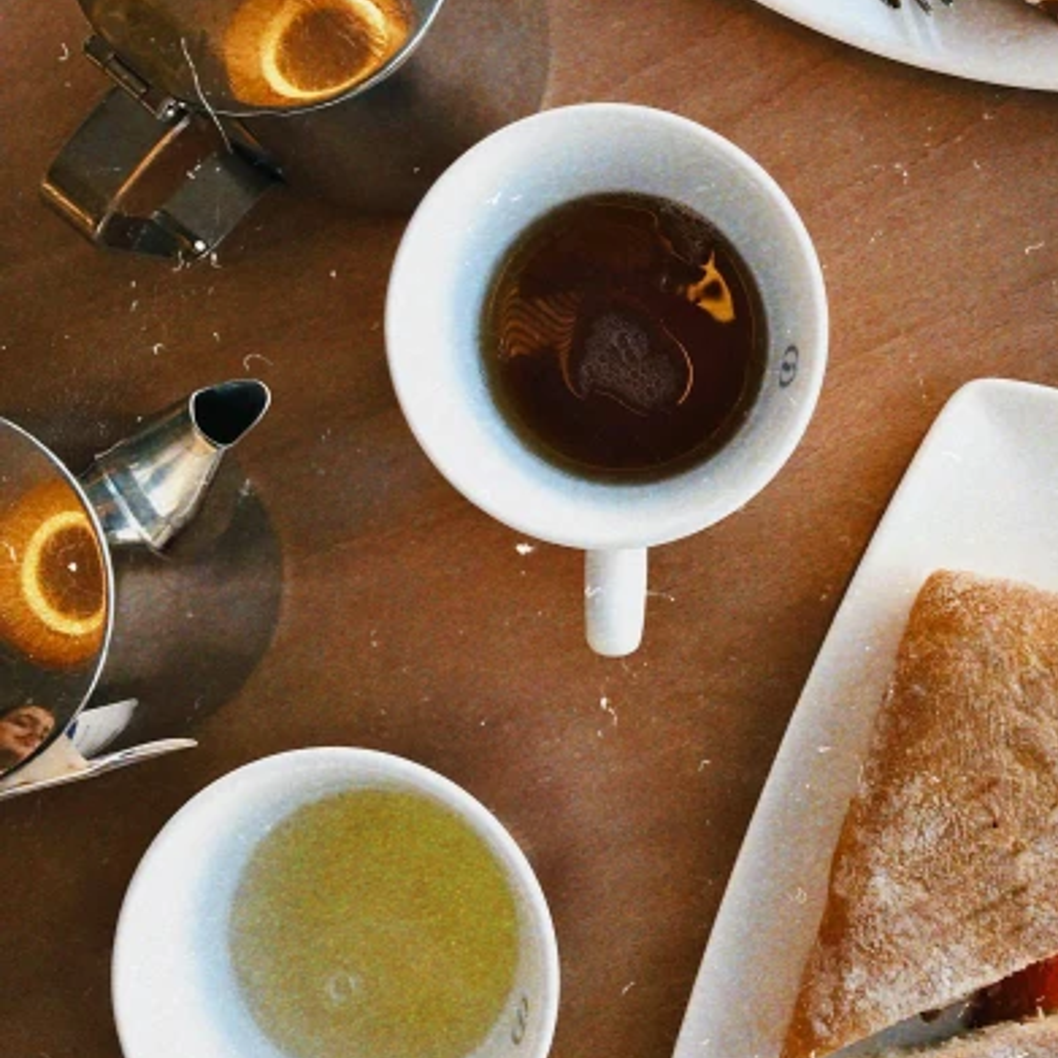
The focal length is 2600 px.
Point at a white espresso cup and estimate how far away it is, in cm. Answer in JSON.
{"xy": [461, 299], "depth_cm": 54.7}
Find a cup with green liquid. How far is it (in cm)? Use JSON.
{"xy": [331, 983], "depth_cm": 57.3}
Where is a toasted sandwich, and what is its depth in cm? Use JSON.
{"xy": [1026, 799], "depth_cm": 55.5}
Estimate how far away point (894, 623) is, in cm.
58.3
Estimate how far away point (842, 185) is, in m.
0.593
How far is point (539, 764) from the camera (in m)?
0.588
